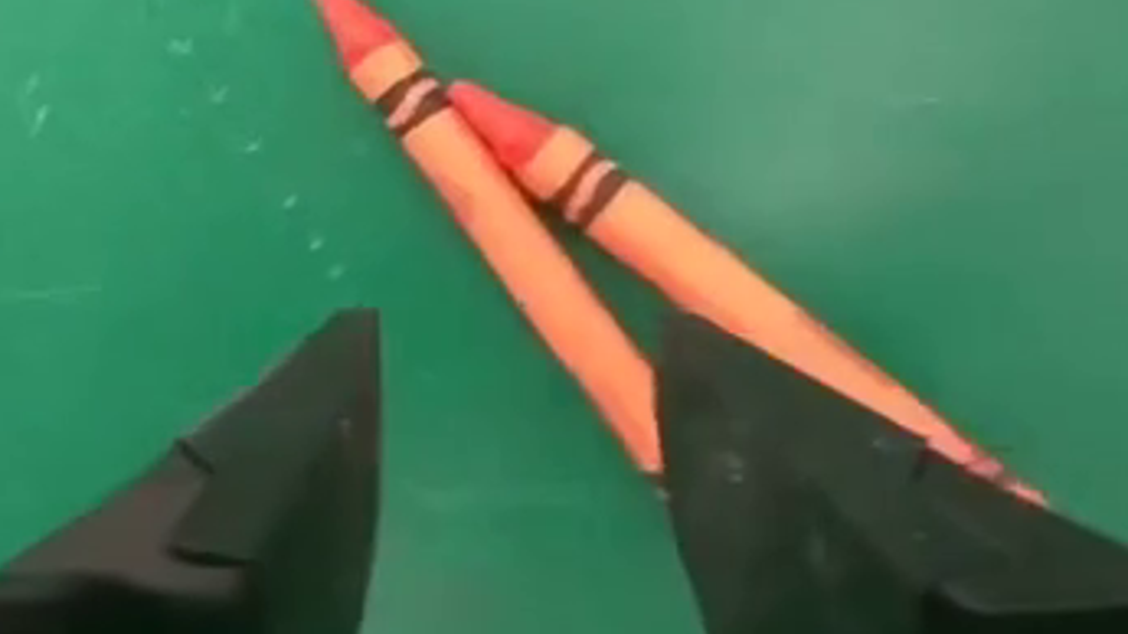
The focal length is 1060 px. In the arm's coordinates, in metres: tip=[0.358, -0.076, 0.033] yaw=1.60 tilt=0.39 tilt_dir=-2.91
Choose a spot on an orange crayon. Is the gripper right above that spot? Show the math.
Orange crayon: pixel (580, 328)
Going straight down, the gripper lands at: (522, 326)
Gap right in the image ~ 0.007 m
Gap up in the image ~ 0.000 m
Image right, in the arm's axes = (cos(yaw), sin(yaw)) = (cos(1.60), sin(1.60)) = (-0.029, 1.000)
Image up, in the arm's axes = (-sin(yaw), cos(yaw)) = (-1.000, -0.029)
Move = gap right * image right + gap up * image up = 0.007 * (-0.029, 1.000) + 0.000 * (-1.000, -0.029) = (0.000, 0.007) m
Goal = tip + move = (0.358, -0.076) + (0.000, 0.007) = (0.358, -0.069) m
Distance to move = sqrt(0.000**2 + 0.007**2) = 0.007 m
Lined up (within 0.02 m)? 0.007 < 0.02, so yes
